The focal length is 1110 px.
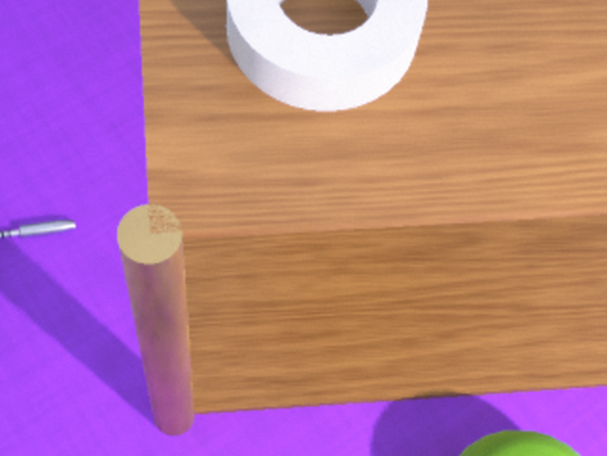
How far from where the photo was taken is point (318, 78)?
1.102 feet

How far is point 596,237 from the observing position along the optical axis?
0.58 m

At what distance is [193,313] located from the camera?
21.39 inches

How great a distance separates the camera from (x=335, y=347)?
1.777 feet

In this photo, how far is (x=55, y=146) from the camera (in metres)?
0.58

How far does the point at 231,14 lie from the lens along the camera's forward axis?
0.34 metres

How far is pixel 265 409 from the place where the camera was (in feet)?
1.74
